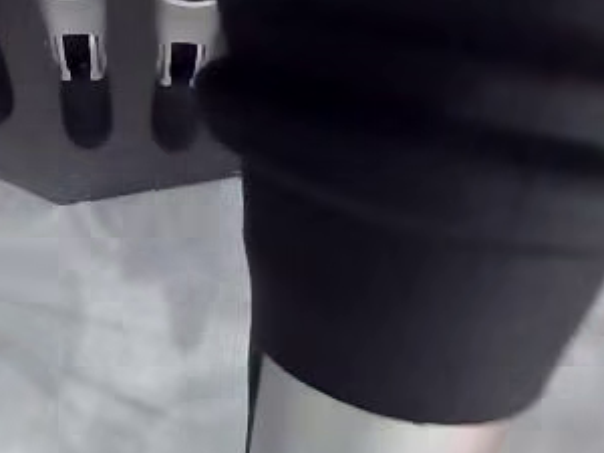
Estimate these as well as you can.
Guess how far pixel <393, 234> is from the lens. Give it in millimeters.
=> 58 mm
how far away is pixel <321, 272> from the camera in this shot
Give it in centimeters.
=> 6.3 cm
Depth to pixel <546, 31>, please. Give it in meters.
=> 0.049 m
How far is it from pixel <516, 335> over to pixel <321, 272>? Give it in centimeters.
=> 2.0 cm
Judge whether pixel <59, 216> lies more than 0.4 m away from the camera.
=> yes
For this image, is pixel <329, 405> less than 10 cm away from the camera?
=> yes
